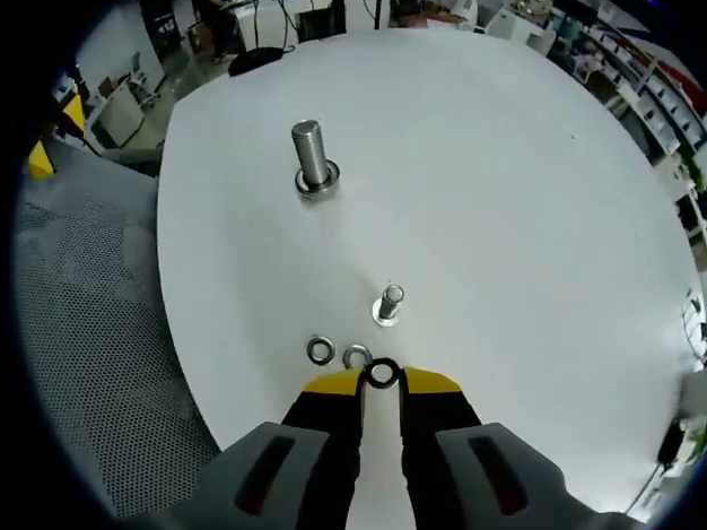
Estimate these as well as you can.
how far away is the spot at pixel x=541, y=336 from the camera in this shot
[centimeters] No need to be exact. Don't use digits.
=> Fifteen centimetres
Need the closer of the spot at pixel x=368, y=81 and the spot at pixel x=210, y=276 to the camera.
=> The spot at pixel x=210, y=276
Quick one: depth of the spot at pixel x=315, y=100 in centimeters? No need to be exact. Don't use digits.
=> Twenty-five centimetres
Range to the spot at pixel x=533, y=207 in centimeters? No need to be exact. Don't use digits.
=> Nineteen centimetres
In this picture, how far from the camera is the spot at pixel x=255, y=316 in centimeters? No need to be exact. Don't use digits.
=> Seventeen centimetres
Tell me the distance between the camera and the spot at pixel x=337, y=328. [centimeters] No need to be exact. Don't use digits.
=> Sixteen centimetres
